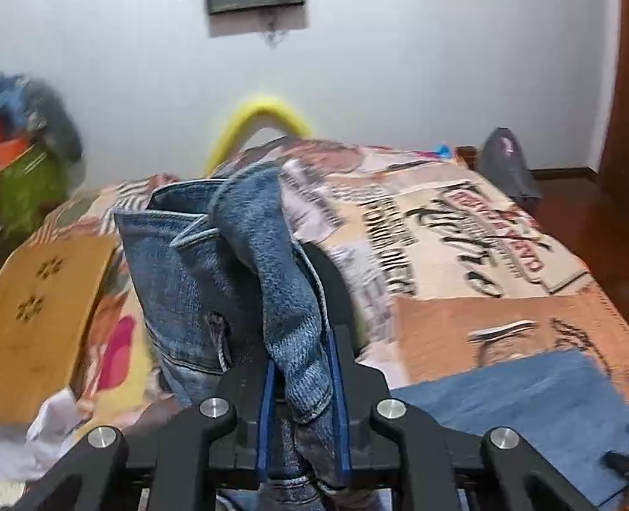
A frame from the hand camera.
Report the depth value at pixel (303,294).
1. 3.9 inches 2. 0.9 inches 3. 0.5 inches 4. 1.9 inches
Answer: 1. 3.9 inches
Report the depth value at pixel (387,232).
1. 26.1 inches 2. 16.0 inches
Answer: 1. 26.1 inches
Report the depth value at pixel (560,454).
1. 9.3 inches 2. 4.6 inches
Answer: 1. 9.3 inches
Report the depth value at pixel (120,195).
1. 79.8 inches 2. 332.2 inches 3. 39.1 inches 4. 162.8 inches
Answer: 3. 39.1 inches
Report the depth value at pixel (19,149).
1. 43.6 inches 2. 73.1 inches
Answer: 1. 43.6 inches
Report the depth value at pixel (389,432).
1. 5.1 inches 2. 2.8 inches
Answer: 2. 2.8 inches
